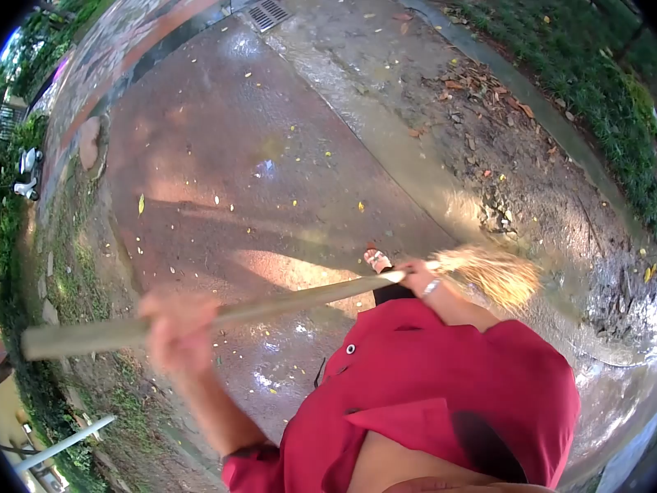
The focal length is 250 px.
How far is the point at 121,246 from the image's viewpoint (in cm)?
183.6

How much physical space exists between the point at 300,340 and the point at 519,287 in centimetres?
134.1

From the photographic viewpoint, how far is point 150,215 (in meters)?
1.701

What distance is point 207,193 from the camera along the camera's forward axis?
1569mm

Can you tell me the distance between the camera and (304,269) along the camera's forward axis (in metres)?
1.450

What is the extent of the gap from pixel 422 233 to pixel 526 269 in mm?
687

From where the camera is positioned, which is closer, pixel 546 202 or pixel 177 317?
pixel 177 317

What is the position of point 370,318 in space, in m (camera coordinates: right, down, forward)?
(0.095, 0.164, 0.558)

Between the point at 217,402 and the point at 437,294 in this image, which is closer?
the point at 217,402

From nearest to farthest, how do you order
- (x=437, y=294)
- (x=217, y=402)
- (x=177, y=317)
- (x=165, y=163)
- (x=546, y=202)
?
(x=177, y=317) < (x=217, y=402) < (x=437, y=294) < (x=546, y=202) < (x=165, y=163)

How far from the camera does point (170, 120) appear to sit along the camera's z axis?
162.6 cm

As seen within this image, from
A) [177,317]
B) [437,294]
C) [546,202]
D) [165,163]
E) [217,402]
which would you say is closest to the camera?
[177,317]

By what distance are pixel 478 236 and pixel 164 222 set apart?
215.7 cm

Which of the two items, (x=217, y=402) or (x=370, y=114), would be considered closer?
(x=217, y=402)

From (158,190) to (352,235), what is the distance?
1.571 meters

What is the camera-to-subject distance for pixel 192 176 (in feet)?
5.206

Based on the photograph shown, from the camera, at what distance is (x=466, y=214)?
1291 millimetres

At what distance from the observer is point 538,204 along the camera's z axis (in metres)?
1.166

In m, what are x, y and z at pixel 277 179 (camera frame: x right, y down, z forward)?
(-0.302, -0.397, 1.444)

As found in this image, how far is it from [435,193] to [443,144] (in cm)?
30.5

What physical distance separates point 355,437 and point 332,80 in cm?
173.6

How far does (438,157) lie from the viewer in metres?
1.291

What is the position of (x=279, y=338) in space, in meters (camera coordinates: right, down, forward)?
(-0.308, 0.572, 1.487)
